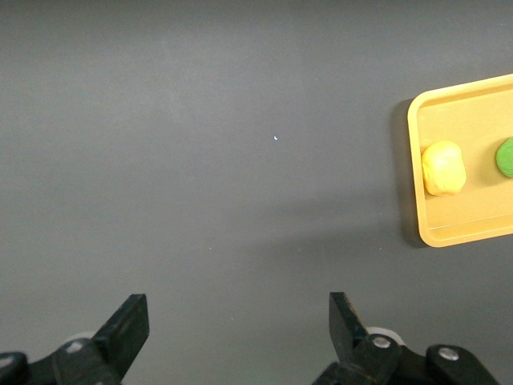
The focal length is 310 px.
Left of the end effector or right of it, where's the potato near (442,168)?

Right for the potato near (442,168).

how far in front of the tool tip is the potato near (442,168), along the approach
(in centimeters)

Roughly 32.6 cm.

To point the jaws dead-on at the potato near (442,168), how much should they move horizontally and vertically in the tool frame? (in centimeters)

Go 29.7 cm to the right and 7.8 cm up.

